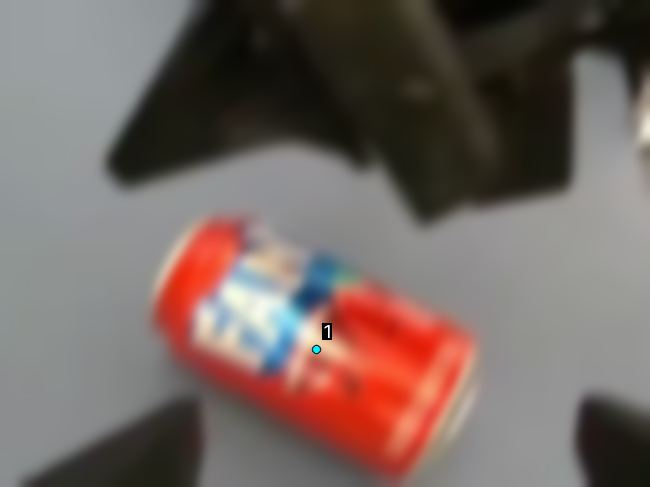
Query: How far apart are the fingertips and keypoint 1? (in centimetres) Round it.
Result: around 12 cm
